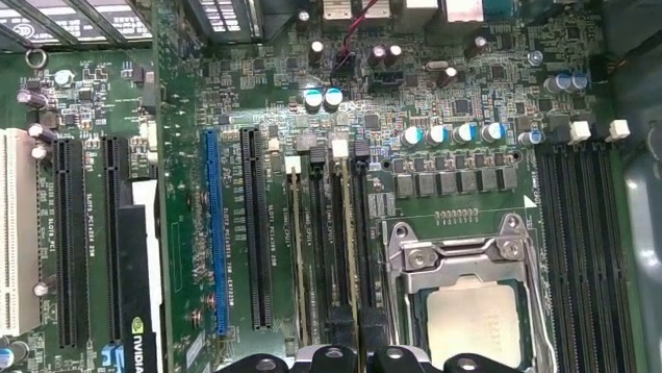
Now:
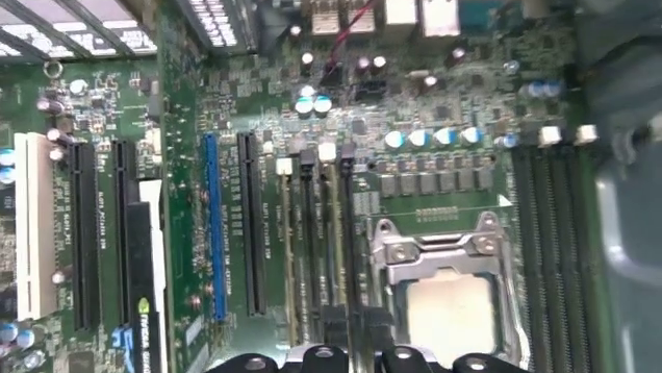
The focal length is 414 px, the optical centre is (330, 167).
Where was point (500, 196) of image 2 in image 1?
[524, 197]
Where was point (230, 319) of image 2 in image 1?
[233, 333]
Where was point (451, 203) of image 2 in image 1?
[472, 205]
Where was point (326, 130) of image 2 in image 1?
[336, 126]
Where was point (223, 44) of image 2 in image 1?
[225, 29]
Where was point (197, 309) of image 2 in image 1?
[198, 326]
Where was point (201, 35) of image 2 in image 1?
[201, 19]
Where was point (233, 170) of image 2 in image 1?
[236, 169]
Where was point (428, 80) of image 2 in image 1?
[448, 71]
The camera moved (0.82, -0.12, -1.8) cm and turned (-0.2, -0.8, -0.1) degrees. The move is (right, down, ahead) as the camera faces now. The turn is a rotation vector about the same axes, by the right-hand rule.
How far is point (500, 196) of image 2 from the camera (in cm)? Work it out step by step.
Match in image 1: (524, 197)
Lens distortion: small
With the camera's turn undone = (524, 197) rotated by (0.2, 0.8, 0.1) degrees = (531, 196)
Parallax in x = 531 - 500 = 31 px
Pixels from centre = 531 - 330 = 201 px
Depth = (focal length · move right - pixels from centre · move ahead) / parallax = (414 · 0.82 - 201 · (-1.8)) / 31 = (339.48 - (-361.8)) / 31 = 701.28 / 31 = 22.6 cm
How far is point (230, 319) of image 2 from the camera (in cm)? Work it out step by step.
Match in image 1: (233, 333)
Lens distortion: small
With the camera's turn undone = (233, 333) rotated by (0.2, 0.8, 0.1) degrees = (239, 331)
Parallax in y = 331 - 319 = 12 px
Pixels from centre = 331 - 167 = 164 px
Depth = (focal length · move down - pixels from centre · move ahead) / parallax = (414 · (-0.12) - 164 · (-1.8)) / 12 = (-49.68 - (-295.2)) / 12 = 245.52 / 12 = 20.5 cm
